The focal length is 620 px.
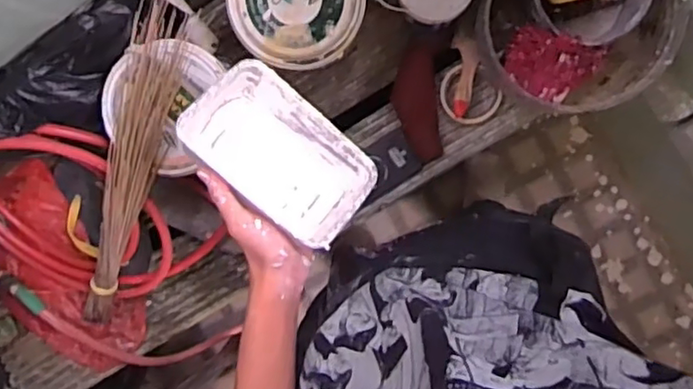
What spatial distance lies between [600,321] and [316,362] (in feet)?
0.763

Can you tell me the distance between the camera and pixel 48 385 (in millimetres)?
1077

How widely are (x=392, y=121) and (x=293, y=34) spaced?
10.36 inches

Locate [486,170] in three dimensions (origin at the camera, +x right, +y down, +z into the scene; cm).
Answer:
(34.1, -5.9, 151.7)

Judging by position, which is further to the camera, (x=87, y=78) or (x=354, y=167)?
(x=87, y=78)

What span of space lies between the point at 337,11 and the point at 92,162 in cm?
43.6

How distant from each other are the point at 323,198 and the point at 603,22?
56.3 centimetres

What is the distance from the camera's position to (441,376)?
0.364 m

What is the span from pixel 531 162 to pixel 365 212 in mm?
659

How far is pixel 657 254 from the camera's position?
1.544 meters

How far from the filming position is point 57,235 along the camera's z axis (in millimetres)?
1076

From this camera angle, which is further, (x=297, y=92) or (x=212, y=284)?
(x=212, y=284)

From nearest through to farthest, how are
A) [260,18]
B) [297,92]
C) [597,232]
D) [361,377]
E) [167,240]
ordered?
[361,377] → [297,92] → [260,18] → [167,240] → [597,232]

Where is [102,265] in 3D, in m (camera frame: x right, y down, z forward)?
(-0.374, 0.109, 0.953)

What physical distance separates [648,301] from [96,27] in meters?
1.372

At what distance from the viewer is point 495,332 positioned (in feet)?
1.422

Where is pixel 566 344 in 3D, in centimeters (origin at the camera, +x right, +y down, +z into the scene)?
(14.0, 9.5, 39.7)

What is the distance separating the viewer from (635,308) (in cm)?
154.0

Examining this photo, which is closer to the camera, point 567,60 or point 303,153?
point 303,153

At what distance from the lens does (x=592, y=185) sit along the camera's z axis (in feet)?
5.060

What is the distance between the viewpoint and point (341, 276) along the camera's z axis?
625 millimetres

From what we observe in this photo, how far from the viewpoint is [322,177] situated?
2.033 ft

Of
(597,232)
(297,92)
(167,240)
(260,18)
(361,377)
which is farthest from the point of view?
(597,232)
